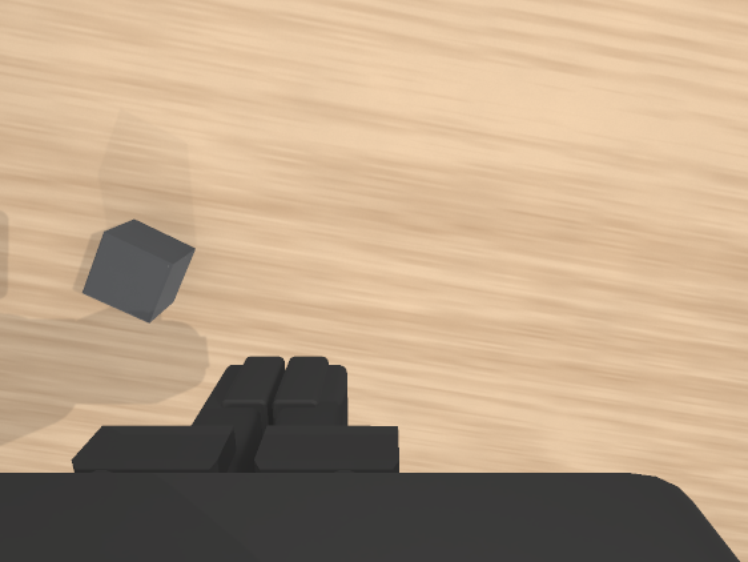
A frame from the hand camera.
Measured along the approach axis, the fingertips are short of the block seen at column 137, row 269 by 11.6 cm.
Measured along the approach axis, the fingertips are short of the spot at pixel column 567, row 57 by 14.9 cm.
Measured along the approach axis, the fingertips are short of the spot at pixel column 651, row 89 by 14.9 cm.
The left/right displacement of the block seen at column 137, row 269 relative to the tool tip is 8.8 cm left.
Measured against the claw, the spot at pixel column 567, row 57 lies right.
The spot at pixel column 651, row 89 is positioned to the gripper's right.
